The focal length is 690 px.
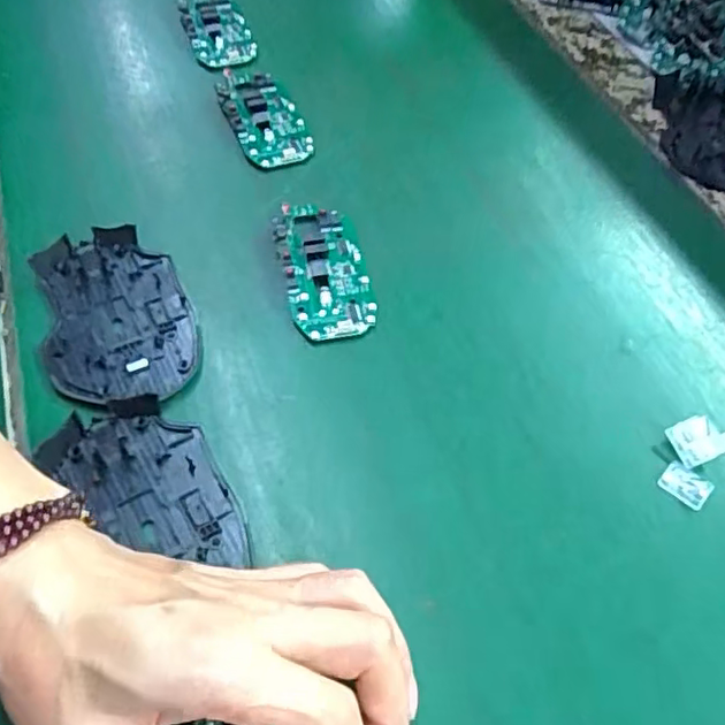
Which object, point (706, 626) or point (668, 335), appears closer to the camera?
point (706, 626)

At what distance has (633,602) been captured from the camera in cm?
28.8

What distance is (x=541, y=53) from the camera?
0.510 metres

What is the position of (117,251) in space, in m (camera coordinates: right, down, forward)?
(-0.135, -0.061, 0.382)

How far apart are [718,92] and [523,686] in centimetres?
41.5

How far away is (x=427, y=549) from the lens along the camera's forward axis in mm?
301

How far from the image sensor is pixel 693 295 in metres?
0.382

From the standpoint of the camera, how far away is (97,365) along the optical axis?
1.125 ft

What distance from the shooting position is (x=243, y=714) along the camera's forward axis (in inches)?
8.11

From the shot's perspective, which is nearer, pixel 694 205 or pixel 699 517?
pixel 699 517

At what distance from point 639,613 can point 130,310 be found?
28.1cm

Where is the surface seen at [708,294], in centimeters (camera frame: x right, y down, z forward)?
(19.1, -3.8, 38.3)

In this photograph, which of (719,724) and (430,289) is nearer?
(719,724)

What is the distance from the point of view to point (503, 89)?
0.487 metres

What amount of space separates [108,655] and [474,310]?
0.250m

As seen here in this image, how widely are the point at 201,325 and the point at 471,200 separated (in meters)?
0.184

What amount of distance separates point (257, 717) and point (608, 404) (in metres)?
0.223

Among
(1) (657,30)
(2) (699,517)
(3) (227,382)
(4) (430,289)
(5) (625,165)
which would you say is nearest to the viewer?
(2) (699,517)

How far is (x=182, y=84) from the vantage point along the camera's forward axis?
0.473 meters

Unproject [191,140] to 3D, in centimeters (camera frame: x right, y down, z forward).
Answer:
(-11.0, -14.3, 44.7)

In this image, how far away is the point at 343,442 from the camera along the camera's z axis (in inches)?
12.98

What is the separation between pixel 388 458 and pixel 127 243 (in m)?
0.190

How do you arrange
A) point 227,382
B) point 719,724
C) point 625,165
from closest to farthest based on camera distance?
1. point 719,724
2. point 227,382
3. point 625,165
